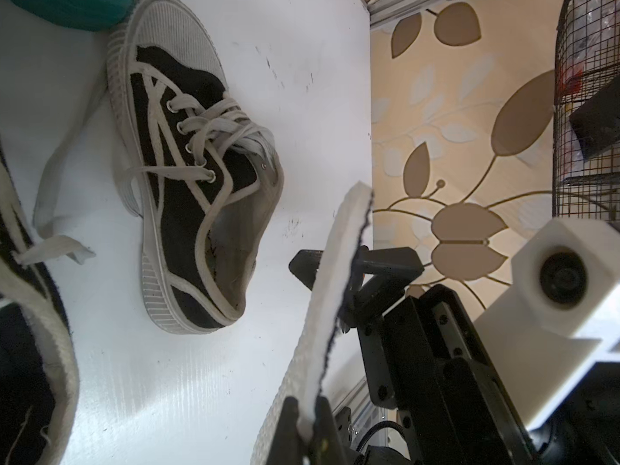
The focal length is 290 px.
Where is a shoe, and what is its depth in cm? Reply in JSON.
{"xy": [204, 168], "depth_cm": 19.0}
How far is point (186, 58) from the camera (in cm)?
22.3
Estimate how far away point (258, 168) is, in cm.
23.4
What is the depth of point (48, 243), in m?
0.122
